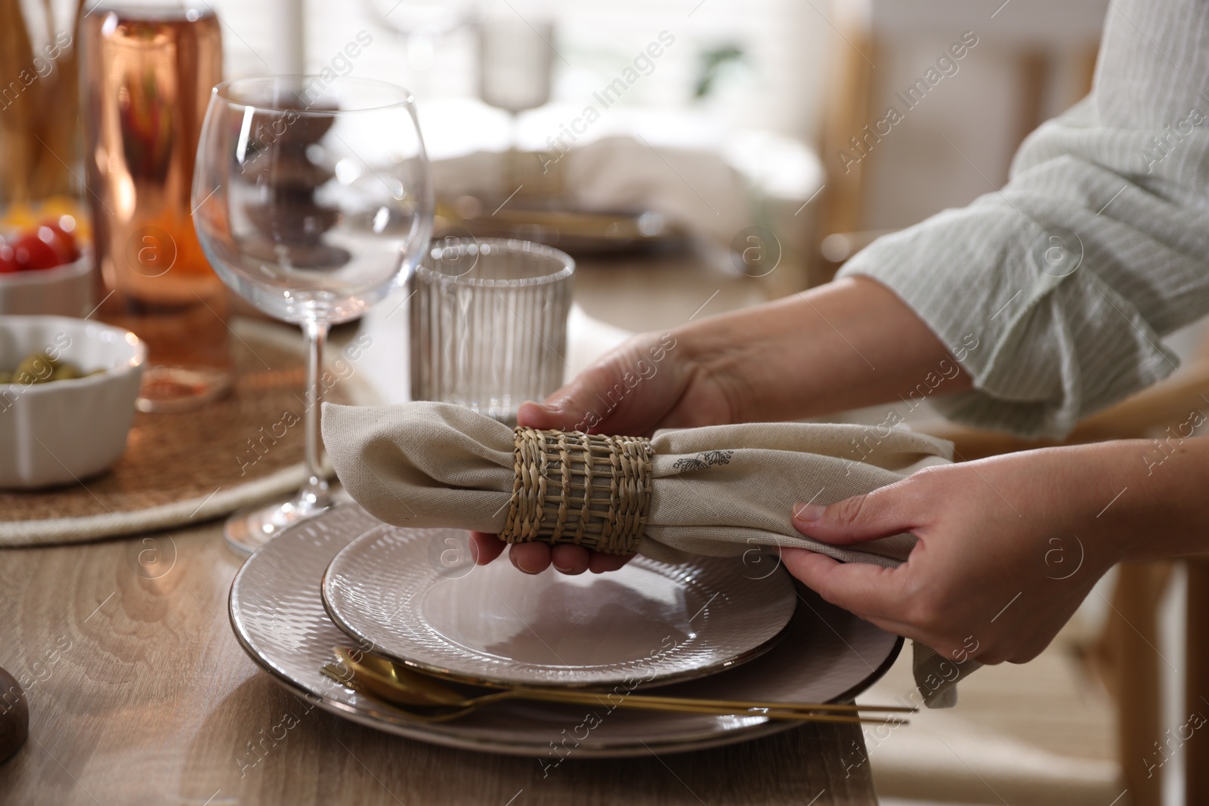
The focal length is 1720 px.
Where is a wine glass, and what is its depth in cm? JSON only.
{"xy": [308, 221], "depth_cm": 80.3}
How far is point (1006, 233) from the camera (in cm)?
86.9
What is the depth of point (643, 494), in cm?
68.0
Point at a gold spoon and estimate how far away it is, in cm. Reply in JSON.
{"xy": [444, 695], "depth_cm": 61.7}
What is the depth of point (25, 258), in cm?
97.5
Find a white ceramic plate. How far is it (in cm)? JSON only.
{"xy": [535, 727], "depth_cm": 61.5}
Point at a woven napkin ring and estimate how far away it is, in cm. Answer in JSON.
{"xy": [579, 489], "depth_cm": 67.2}
